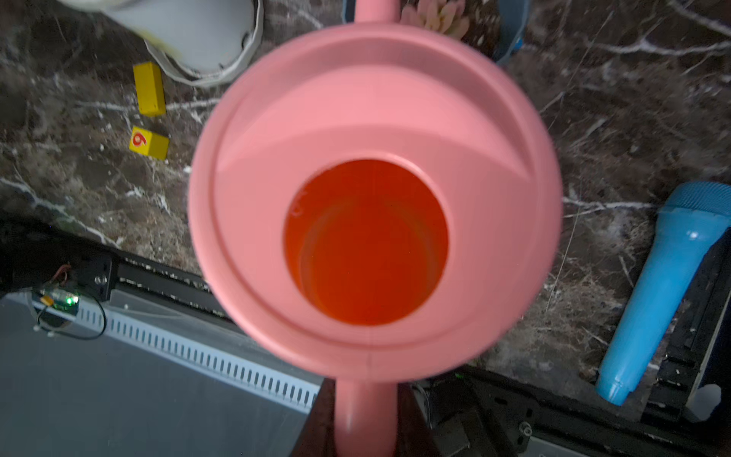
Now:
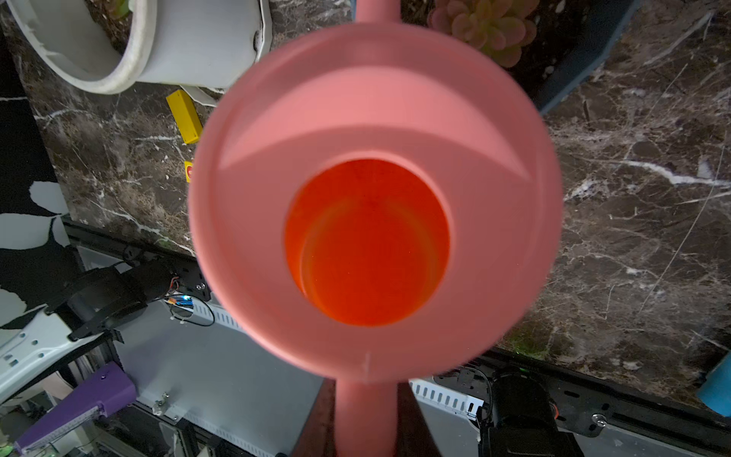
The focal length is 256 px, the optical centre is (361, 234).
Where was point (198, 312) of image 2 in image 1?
[83, 319]
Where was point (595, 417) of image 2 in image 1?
[522, 426]
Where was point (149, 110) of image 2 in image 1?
[106, 77]
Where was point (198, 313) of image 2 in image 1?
[82, 321]
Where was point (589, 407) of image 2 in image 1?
[516, 414]
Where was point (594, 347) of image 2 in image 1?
[516, 348]
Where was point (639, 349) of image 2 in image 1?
[549, 349]
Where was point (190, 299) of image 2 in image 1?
[76, 301]
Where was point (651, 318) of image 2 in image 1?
[554, 316]
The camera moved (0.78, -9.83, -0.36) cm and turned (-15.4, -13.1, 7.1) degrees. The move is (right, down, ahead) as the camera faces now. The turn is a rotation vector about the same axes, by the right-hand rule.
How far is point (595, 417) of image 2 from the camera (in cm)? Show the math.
In image 1: (522, 426)
Lens distortion: small, but non-square pixels can throw off triangulation
Depth ≈ 28.9 cm
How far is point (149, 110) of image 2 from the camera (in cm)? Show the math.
In image 1: (106, 77)
Lens distortion: small, but non-square pixels can throw off triangulation
Depth ≈ 39.2 cm
